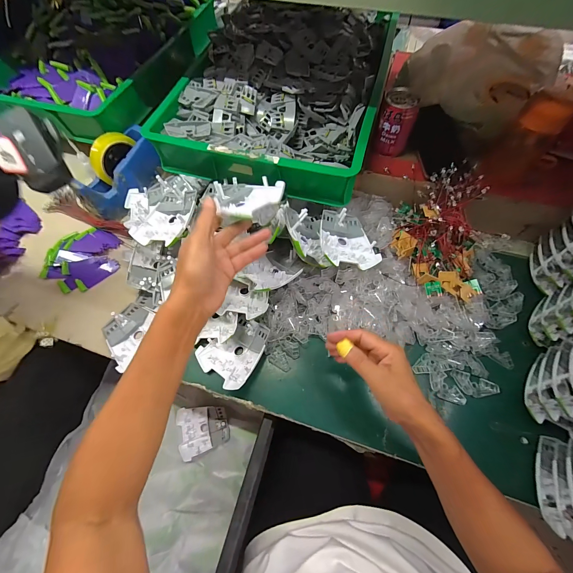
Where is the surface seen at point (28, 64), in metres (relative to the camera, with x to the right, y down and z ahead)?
(-0.605, -0.522, 0.640)

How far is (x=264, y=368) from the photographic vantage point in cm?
44.7

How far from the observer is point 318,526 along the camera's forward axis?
1.370 feet

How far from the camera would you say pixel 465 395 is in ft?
1.367

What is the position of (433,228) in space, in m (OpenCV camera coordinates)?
(0.243, -0.096, 0.450)

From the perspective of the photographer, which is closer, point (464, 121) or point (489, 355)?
point (489, 355)

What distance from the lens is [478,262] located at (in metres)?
0.510

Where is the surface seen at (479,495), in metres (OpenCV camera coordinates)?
(0.207, 0.224, 0.293)

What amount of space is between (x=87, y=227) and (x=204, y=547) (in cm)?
68.7

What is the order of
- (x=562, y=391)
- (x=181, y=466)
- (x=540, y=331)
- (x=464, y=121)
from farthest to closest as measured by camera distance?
(x=181, y=466) → (x=464, y=121) → (x=540, y=331) → (x=562, y=391)

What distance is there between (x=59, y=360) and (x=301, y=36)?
0.822 metres

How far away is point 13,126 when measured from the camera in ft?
1.119

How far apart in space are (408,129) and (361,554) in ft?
2.147

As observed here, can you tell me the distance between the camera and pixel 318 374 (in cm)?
44.0

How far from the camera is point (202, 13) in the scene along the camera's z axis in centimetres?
69.9

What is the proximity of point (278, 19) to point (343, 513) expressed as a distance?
36.06 inches

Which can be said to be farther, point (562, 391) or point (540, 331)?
point (540, 331)

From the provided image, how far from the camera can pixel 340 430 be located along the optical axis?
41.2 cm

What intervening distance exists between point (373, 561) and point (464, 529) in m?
0.131

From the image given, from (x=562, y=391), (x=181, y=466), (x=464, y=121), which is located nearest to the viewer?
(x=562, y=391)

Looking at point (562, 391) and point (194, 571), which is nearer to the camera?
point (562, 391)

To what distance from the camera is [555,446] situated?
14.54 inches

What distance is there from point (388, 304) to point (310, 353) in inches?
5.95
